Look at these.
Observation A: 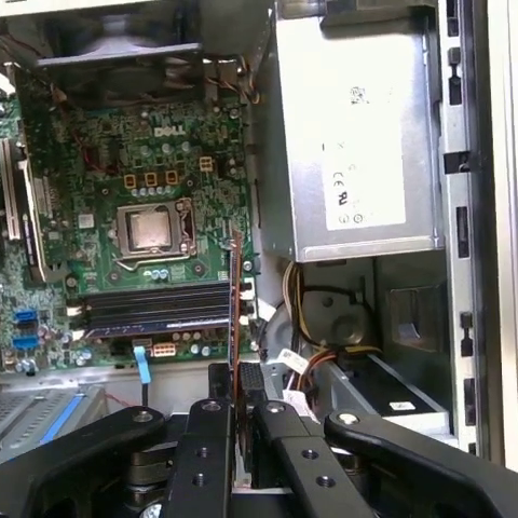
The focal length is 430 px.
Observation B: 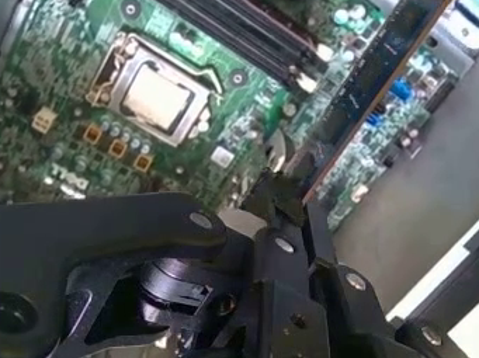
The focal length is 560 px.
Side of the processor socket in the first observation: left.
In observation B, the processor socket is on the left.
